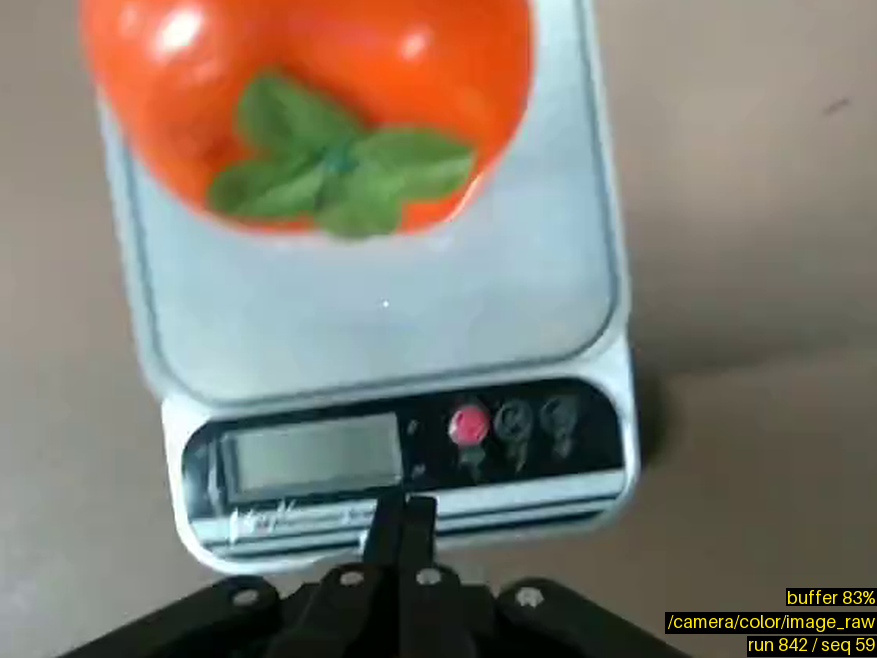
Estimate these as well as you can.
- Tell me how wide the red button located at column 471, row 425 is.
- 0.5 in or so.
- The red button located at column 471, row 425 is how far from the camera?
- 7.7 in from the camera.
